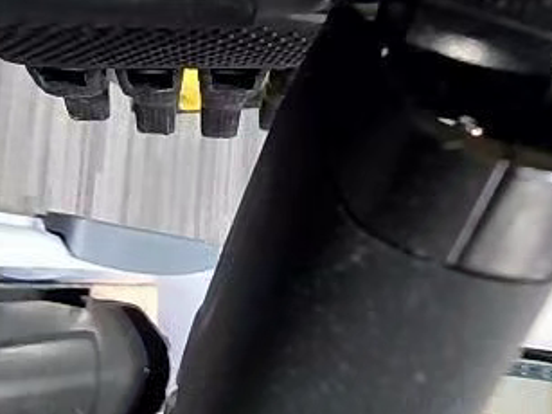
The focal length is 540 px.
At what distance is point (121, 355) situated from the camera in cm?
39.9

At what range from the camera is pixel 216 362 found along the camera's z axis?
84mm

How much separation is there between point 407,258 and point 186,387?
0.152 ft

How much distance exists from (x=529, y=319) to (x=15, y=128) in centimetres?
85.5

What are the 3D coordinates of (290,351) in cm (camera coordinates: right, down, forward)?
(0.2, 1.9, 7.6)

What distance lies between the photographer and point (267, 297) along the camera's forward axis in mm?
76

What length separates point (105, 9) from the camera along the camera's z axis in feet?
0.19

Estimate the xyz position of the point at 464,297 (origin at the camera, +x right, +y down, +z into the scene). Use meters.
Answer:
(0.022, 0.011, 0.069)

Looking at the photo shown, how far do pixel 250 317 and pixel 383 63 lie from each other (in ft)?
0.13

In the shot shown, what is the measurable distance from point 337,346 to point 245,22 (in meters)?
0.04

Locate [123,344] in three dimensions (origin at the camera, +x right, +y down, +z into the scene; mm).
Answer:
(-113, 101, 401)

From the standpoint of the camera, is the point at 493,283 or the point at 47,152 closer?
the point at 493,283

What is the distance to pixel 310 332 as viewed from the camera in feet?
0.24

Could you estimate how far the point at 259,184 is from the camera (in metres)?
0.08

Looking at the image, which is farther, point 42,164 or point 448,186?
point 42,164

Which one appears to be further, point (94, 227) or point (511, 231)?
point (94, 227)

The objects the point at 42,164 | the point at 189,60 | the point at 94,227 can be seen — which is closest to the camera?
the point at 189,60

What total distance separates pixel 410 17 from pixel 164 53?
1.86 inches

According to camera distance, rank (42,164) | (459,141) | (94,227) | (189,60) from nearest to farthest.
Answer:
(459,141)
(189,60)
(94,227)
(42,164)

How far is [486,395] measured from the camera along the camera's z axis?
0.263 feet

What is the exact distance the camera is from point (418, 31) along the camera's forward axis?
0.06 metres

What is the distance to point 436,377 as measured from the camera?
0.07 metres
